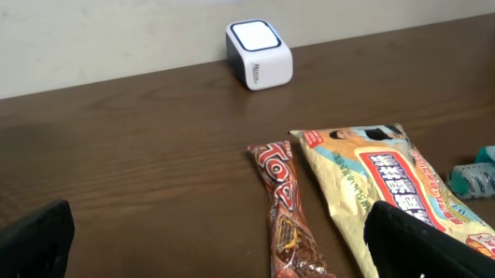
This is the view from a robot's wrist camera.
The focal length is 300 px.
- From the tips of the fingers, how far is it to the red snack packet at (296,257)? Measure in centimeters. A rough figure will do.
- Roughly 17 cm.
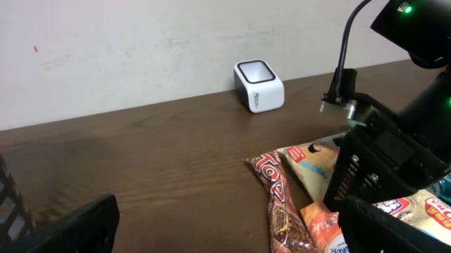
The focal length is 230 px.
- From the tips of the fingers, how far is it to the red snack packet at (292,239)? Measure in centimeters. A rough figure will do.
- Roughly 18 cm.
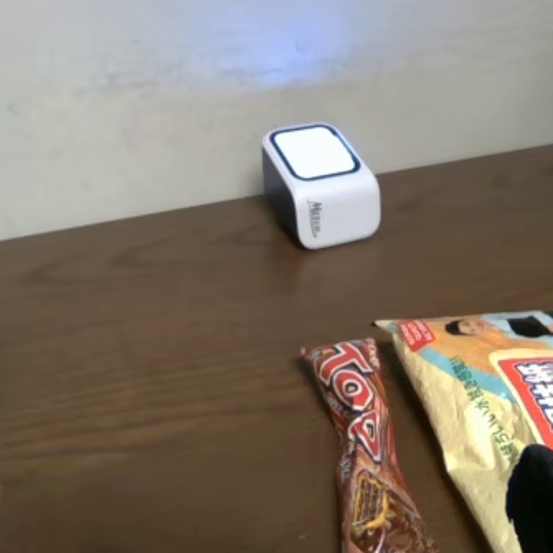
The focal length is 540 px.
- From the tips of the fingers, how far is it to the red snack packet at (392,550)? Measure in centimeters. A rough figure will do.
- Roughly 17 cm.
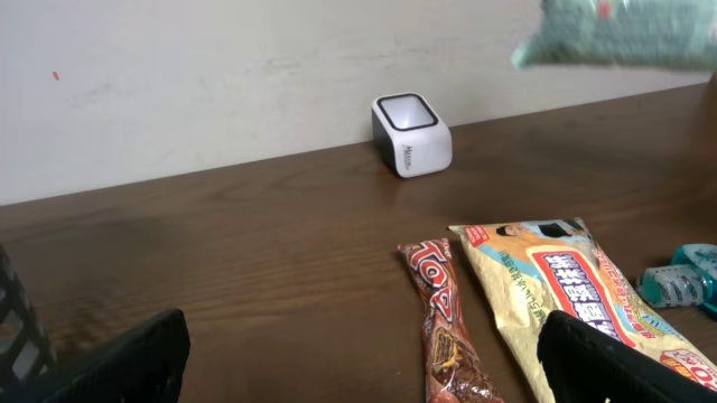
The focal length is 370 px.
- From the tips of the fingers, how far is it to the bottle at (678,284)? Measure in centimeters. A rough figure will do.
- Roughly 32 cm.
